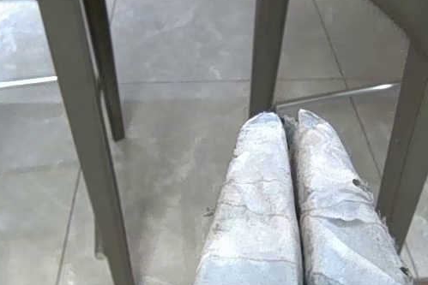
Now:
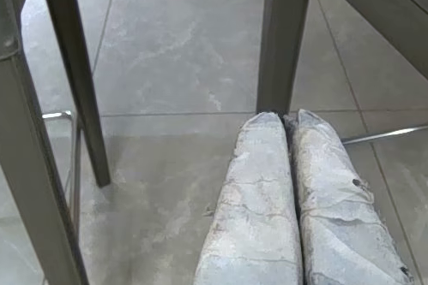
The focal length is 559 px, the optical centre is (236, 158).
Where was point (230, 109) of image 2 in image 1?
[228, 77]
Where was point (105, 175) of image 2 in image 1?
[120, 130]
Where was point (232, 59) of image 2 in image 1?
[230, 36]
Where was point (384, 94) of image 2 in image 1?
[366, 65]
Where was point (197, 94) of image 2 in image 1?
[199, 65]
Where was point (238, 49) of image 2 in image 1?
[235, 27]
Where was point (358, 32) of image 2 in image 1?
[343, 13]
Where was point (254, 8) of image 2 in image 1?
out of view
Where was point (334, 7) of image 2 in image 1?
out of view
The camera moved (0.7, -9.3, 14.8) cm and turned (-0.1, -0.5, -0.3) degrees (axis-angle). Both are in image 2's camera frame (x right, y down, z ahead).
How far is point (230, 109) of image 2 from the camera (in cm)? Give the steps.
Match in image 1: (228, 77)
Lens distortion: small
Corrected for the turn = (228, 77) rotated by (0.1, 0.5, 0.3) degrees = (233, 76)
Disparity in y = 76 − 109 = -33 px
Pixels from centre = 76 − 158 = -82 px
Depth = (focal length × move down − pixels from centre × move ahead) ÷ disparity = (559 × (-9.3) − (-82) × 14.8) ÷ (-33) = (-5198.7 − (-1213.6)) ÷ (-33) = -3985.1 ÷ (-33) = 120.8 cm
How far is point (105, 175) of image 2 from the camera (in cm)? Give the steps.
Match in image 1: (120, 130)
Lens distortion: small
Corrected for the turn = (120, 130) rotated by (0.1, 0.5, 0.3) degrees = (125, 128)
Disparity in y = 128 − 175 = -47 px
Pixels from centre = 128 − 158 = -30 px
Depth = (focal length × move down − pixels from centre × move ahead) ÷ disparity = (559 × (-9.3) − (-30) × 14.8) ÷ (-47) = (-5198.7 − (-444)) ÷ (-47) = -4754.7 ÷ (-47) = 101.2 cm
